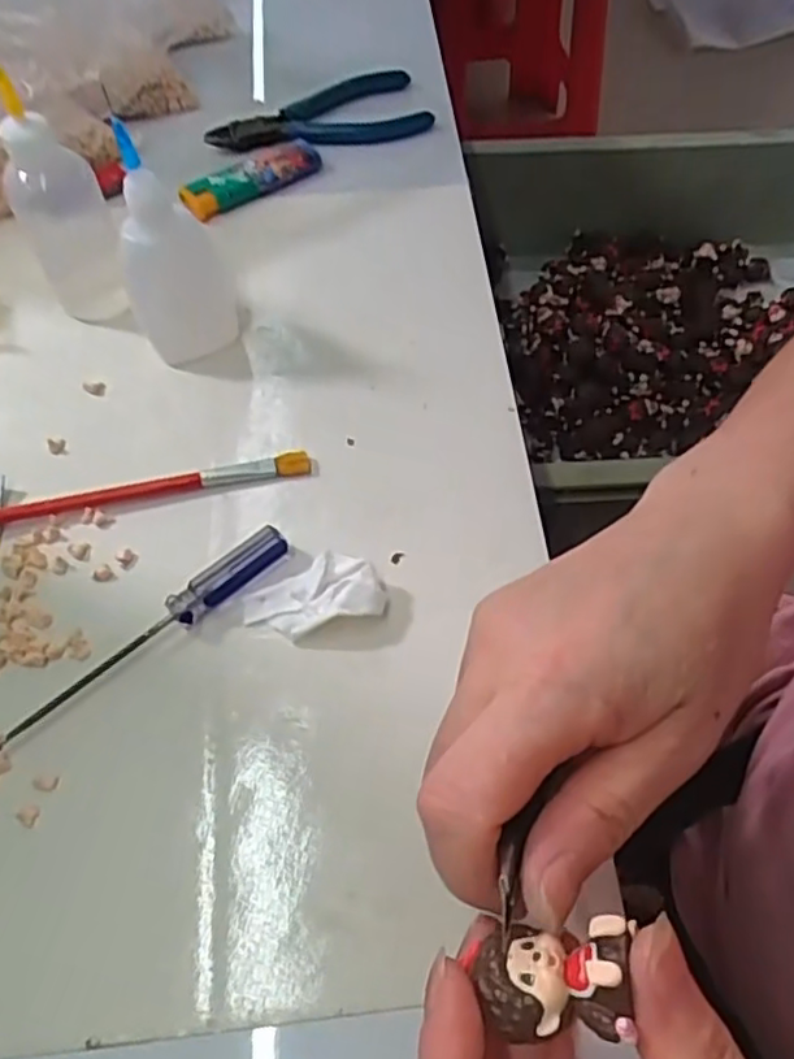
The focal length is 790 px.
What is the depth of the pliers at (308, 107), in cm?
45.9
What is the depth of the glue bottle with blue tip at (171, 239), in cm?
33.4
